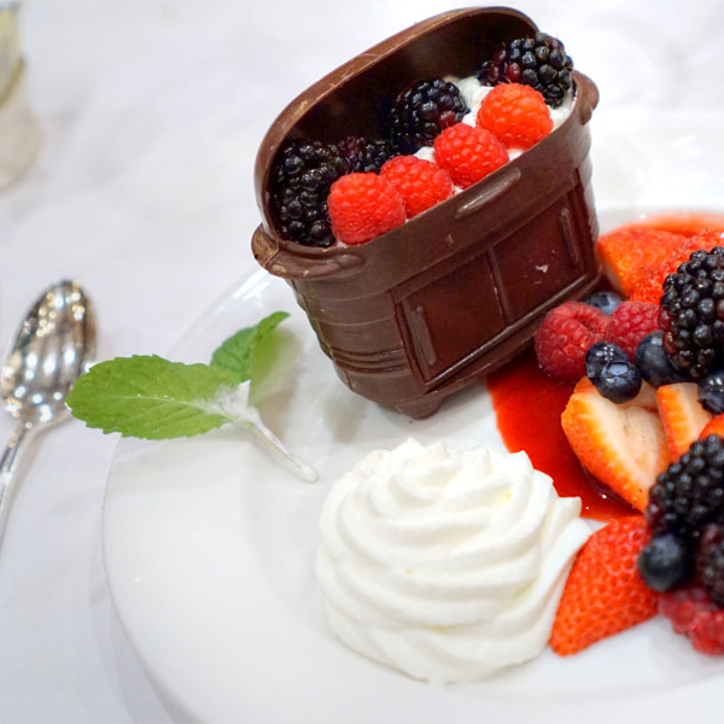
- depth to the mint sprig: 34.5 cm
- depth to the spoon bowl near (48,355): 40.3 cm
